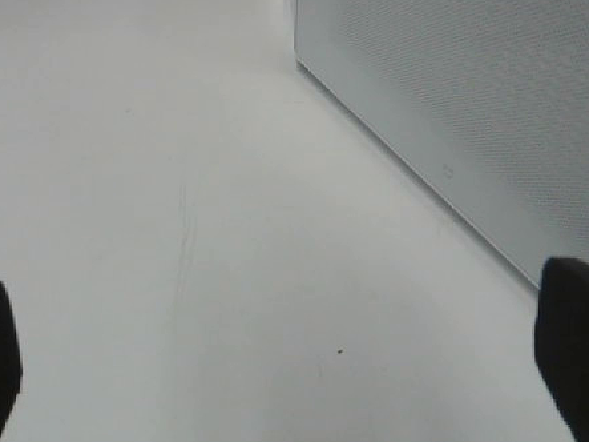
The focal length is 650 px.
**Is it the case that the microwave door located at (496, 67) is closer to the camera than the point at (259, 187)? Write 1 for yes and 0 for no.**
1

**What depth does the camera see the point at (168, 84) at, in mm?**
525

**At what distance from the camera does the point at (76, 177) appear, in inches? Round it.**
18

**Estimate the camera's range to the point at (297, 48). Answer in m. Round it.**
0.52

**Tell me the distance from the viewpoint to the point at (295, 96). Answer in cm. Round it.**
52

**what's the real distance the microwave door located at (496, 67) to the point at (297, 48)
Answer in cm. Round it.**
21

